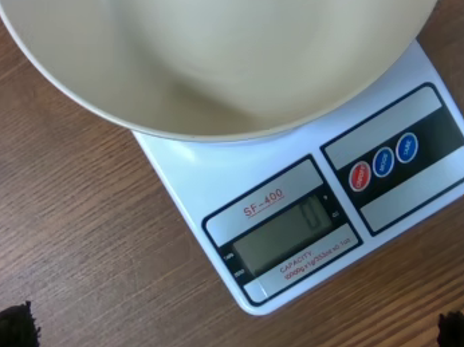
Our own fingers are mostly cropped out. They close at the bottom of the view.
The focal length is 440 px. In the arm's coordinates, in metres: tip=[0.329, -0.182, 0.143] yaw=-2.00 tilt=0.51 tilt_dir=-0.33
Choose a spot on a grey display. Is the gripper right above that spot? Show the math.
Grey display: pixel (299, 225)
Going straight down, the gripper lands at: (260, 255)
Gap right in the image ≈ 0.021 m
Gap up in the image ≈ 0.016 m
Image right, in the arm's axes = (cos(yaw), sin(yaw)) = (cos(-2.00), sin(-2.00)) = (-0.416, -0.909)
Image up, in the arm's axes = (-sin(yaw), cos(yaw)) = (0.909, -0.416)
Move = gap right × image right + gap up × image up = 0.021 × (-0.416, -0.909) + 0.016 × (0.909, -0.416) = (0.006, -0.026) m
Goal = tip + move = (0.329, -0.182) + (0.006, -0.026) = (0.335, -0.208) m
Length of the move = √(0.006² + (-0.026)²) = 0.027 m
Lined up (within 0.02 m)? 0.027 ≥ 0.02, so no
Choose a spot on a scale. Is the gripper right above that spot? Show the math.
Scale: pixel (297, 198)
Going straight down, the gripper lands at: (260, 255)
Gap right in the image ≈ 0.019 m
Gap up in the image ≈ 0.031 m
Image right, in the arm's axes = (cos(yaw), sin(yaw)) = (cos(-2.00), sin(-2.00)) = (-0.416, -0.909)
Image up, in the arm's axes = (-sin(yaw), cos(yaw)) = (0.909, -0.416)
Move = gap right × image right + gap up × image up = 0.019 × (-0.416, -0.909) + 0.031 × (0.909, -0.416) = (0.020, -0.030) m
Goal = tip + move = (0.329, -0.182) + (0.020, -0.030) = (0.349, -0.212) m
Length of the move = √(0.020² + (-0.030)²) = 0.036 m
Lined up (within 0.02 m)? 0.036 ≥ 0.02, so no
